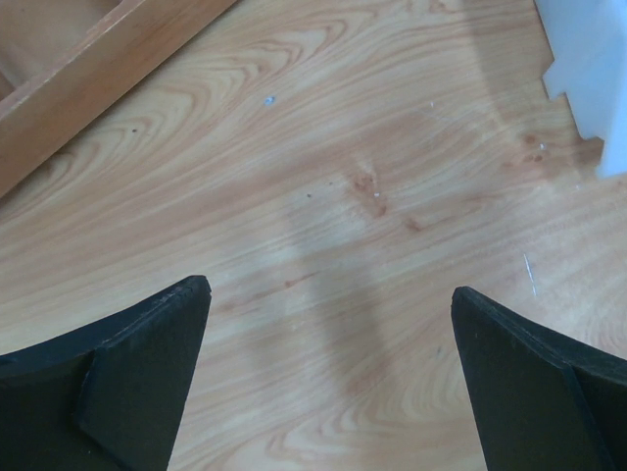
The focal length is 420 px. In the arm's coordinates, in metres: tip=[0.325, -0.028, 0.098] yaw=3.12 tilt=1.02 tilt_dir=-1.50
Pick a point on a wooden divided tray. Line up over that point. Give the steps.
Wooden divided tray: pixel (23, 64)
Where the gripper would land: (354, 295)
Error right in the image ≈ -0.193 m
Error up in the image ≈ 0.128 m
Image right, in the arm's axes = (cos(yaw), sin(yaw)) = (cos(3.12), sin(3.12)) = (-1.000, 0.022)
Image up, in the arm's axes = (-sin(yaw), cos(yaw)) = (-0.022, -1.000)
Move = error right × image right + error up × image up = -0.193 × (-1.000, 0.022) + 0.128 × (-0.022, -1.000) = (0.190, -0.132) m
New position = tip + move = (0.325, -0.028) + (0.190, -0.132) = (0.515, -0.160) m
Length of the move = √(0.190² + (-0.132)²) = 0.231 m
Lined up already (within 0.02 m)? 0.231 ≥ 0.02, so no
